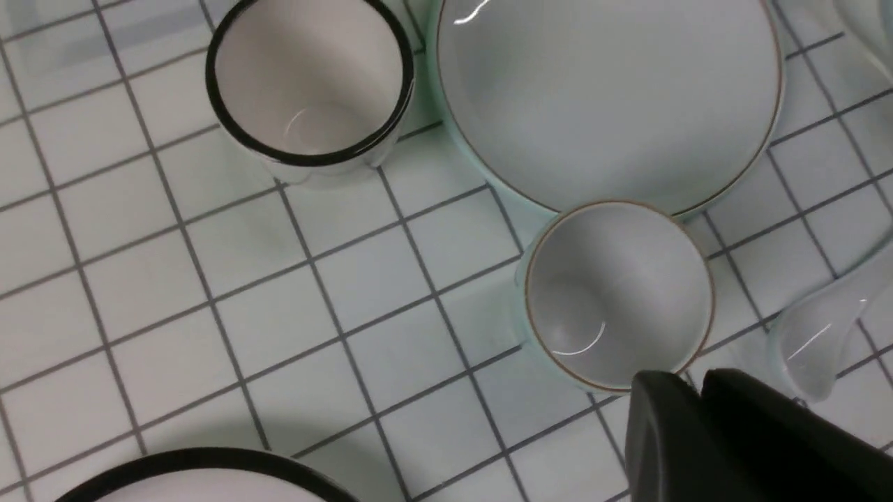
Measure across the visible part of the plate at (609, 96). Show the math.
Real size ~ 17.4 cm
Edge pixels: (441, 108), (779, 108)
Size in the image = 779 - 441 = 338 px
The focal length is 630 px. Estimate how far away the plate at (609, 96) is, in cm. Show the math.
Depth = focal length * real size / size in the image = 630 * 17.4 / 338 = 32.4 cm
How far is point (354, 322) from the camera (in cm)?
29.3
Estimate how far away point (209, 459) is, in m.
0.254
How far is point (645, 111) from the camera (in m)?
0.323
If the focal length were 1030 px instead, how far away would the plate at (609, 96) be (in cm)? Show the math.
Depth = focal length * real size / size in the image = 1030 * 17.4 / 338 = 53.0 cm
